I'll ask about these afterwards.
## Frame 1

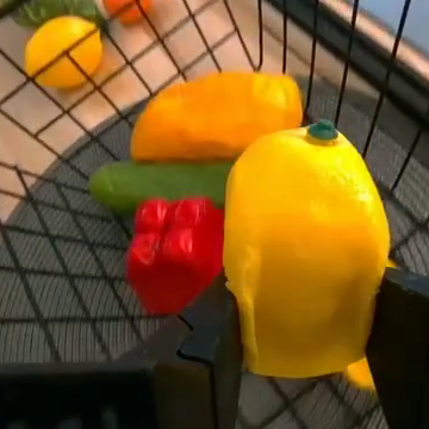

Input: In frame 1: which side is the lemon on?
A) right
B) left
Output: A
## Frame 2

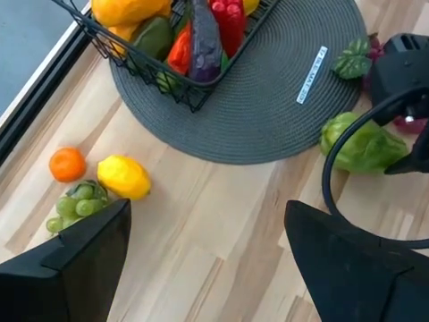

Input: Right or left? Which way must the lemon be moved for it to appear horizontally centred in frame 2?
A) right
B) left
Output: A
